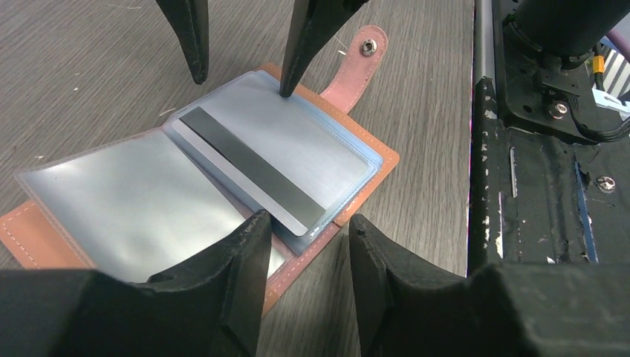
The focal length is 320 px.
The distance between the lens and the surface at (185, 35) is 136 mm.
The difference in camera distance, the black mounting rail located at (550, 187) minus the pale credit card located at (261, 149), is 36 mm.
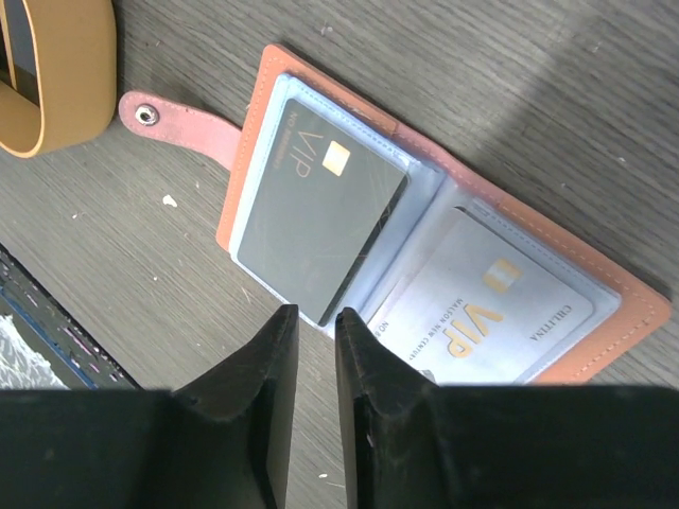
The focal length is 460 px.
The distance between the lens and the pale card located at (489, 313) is 160 mm.
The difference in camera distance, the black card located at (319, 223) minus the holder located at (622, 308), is 41 mm.
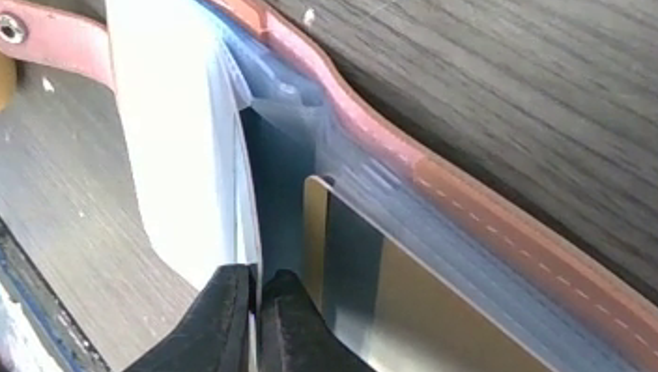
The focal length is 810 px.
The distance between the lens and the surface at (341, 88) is 134 mm.
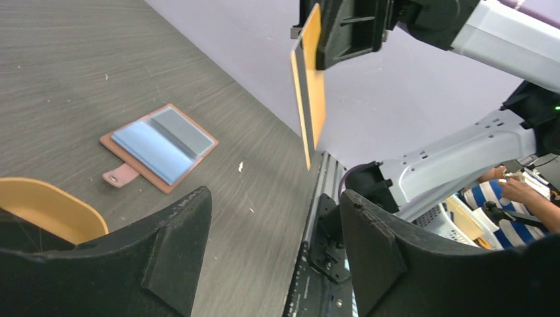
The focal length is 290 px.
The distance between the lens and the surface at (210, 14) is 682 mm.
